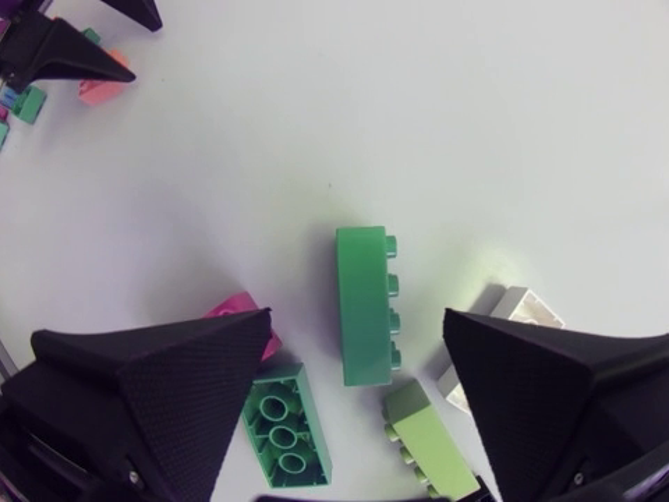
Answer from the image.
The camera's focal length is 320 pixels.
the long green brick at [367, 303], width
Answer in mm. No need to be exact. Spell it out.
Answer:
nineteen millimetres
